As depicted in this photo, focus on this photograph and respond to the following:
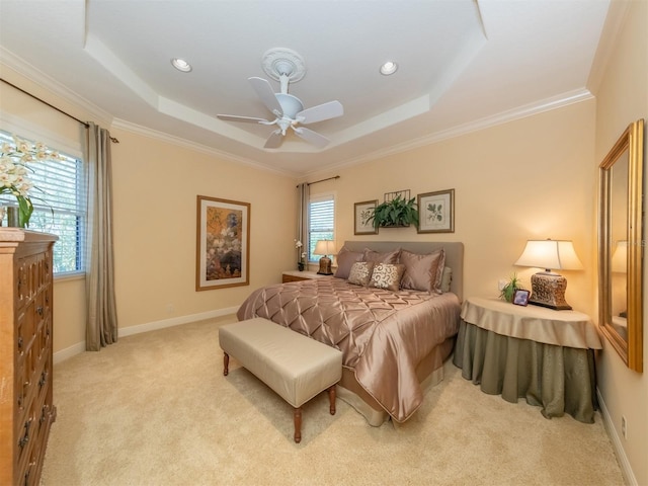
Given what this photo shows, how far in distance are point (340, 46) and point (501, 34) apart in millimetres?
1219

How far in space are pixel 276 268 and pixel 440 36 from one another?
4.23 meters

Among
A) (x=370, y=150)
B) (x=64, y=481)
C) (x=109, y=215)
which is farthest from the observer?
(x=370, y=150)

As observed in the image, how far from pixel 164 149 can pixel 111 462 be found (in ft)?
11.7

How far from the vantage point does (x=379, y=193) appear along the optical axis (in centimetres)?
407

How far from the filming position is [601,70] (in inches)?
82.4

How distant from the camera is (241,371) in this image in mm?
2504

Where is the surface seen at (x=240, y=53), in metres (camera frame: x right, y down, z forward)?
(-0.76, -1.73, 2.26)

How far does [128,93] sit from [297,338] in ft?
10.0

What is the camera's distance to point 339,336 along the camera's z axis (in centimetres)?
199

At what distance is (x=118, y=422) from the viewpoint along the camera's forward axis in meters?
1.79

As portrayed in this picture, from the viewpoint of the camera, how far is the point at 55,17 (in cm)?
176

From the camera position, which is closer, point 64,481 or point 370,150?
point 64,481

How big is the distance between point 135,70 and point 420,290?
3.90 meters

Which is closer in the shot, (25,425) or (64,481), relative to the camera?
(25,425)

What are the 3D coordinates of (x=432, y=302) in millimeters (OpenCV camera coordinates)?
(1108, 603, 2525)

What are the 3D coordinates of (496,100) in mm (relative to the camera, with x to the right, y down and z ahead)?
(1806, -1488, 2596)

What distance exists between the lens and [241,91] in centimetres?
282

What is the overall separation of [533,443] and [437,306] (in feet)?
3.71

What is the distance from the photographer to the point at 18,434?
929 mm

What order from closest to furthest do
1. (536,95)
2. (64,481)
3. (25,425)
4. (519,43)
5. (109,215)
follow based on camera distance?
(25,425)
(64,481)
(519,43)
(536,95)
(109,215)

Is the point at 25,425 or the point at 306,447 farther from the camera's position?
the point at 306,447

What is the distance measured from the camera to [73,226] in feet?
9.18
